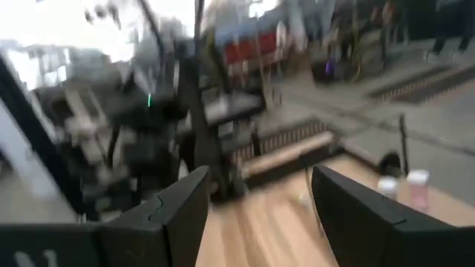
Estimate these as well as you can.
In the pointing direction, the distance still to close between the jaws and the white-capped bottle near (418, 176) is 23.2 centimetres.
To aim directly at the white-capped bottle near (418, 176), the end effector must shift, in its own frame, down.
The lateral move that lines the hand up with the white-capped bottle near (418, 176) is 27.0 centimetres to the right.
